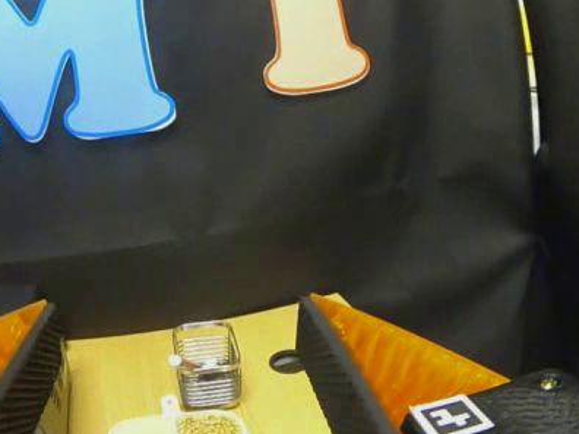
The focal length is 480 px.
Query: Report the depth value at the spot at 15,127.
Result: Approximately 20.4 inches.
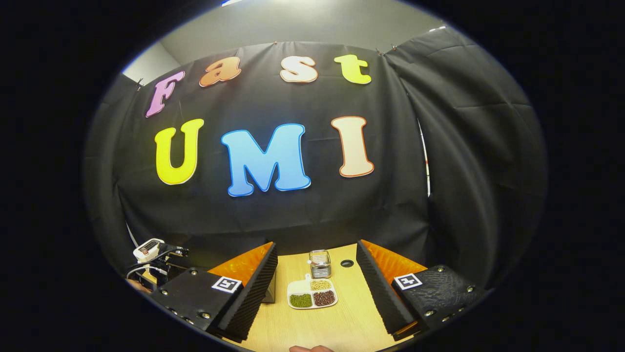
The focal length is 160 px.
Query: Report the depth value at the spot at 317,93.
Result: Approximately 25.3 inches.
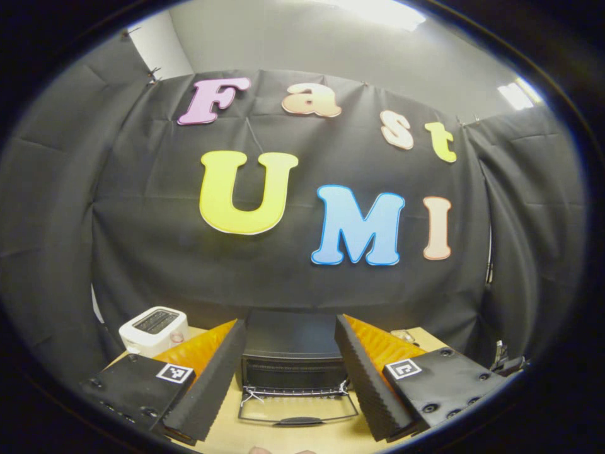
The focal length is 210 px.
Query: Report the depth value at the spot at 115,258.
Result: Approximately 21.1 inches.
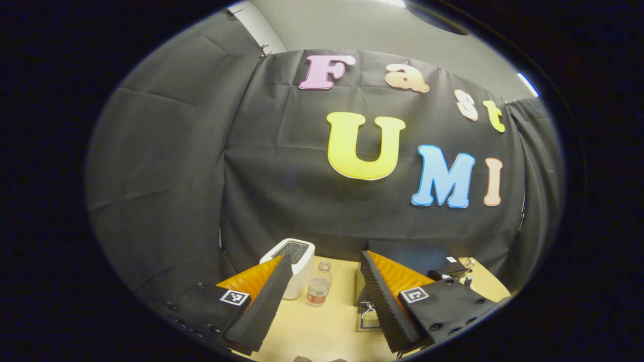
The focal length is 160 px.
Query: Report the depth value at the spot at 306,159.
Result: Approximately 27.8 inches.
